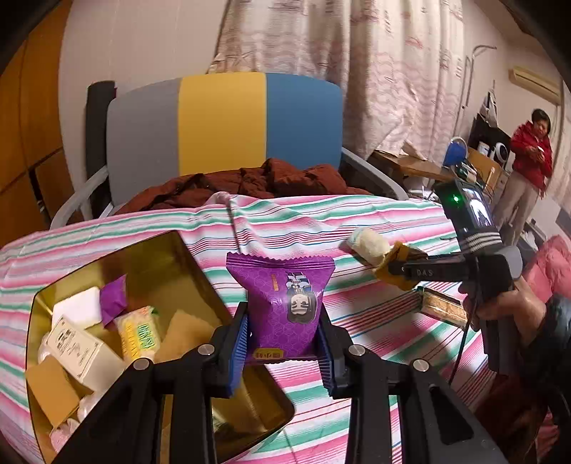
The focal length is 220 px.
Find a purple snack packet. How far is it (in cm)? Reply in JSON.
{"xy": [284, 289], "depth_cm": 9.8}
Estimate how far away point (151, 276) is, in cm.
28.0
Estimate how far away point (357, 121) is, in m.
0.890
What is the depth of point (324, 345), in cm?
8.2
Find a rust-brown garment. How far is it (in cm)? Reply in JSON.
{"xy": [276, 177], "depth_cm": 68.5}
